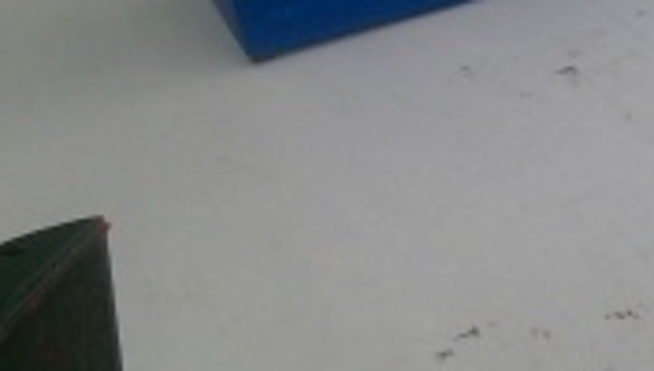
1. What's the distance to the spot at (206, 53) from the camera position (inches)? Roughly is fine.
11in
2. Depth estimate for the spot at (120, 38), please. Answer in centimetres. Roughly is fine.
30cm
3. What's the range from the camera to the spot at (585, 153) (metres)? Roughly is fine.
0.19m
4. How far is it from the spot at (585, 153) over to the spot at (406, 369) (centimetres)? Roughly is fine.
7cm
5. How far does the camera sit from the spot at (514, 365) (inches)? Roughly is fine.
6in
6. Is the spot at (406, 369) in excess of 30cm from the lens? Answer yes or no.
no
